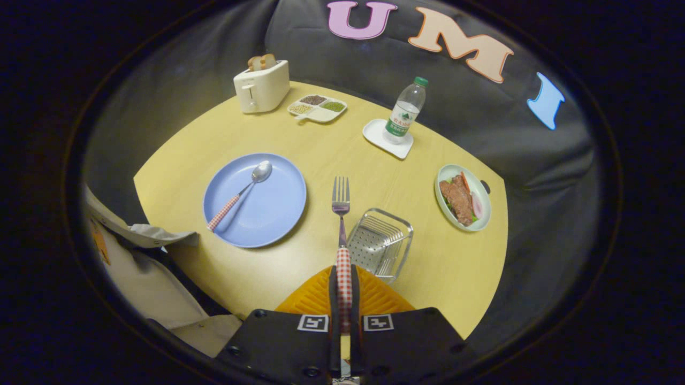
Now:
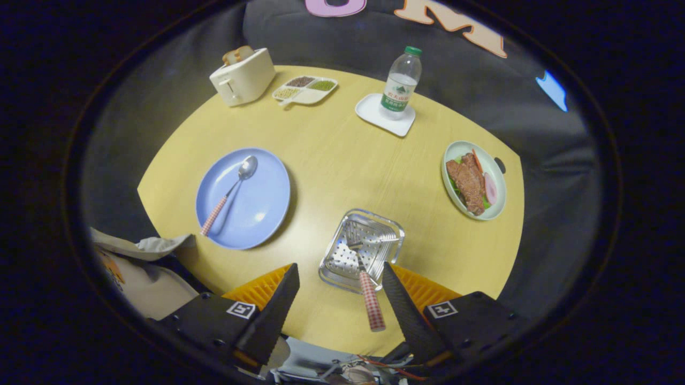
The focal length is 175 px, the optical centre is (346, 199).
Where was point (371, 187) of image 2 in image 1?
[375, 200]
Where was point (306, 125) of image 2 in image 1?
[319, 141]
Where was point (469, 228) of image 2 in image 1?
[459, 238]
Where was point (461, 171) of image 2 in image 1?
[452, 189]
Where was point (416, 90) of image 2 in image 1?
[416, 118]
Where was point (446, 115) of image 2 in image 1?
[439, 142]
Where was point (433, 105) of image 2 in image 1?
[428, 133]
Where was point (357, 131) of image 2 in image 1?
[364, 151]
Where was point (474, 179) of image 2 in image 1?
[463, 196]
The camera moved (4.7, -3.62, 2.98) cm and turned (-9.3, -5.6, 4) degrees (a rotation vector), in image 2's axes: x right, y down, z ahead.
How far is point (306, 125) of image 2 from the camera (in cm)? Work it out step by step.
In image 1: (319, 141)
Lens distortion: too large to triangulate
Depth ≈ 35.5 cm
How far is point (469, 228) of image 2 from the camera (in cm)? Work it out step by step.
In image 1: (459, 238)
Lens distortion: too large to triangulate
Depth ≈ 29.5 cm
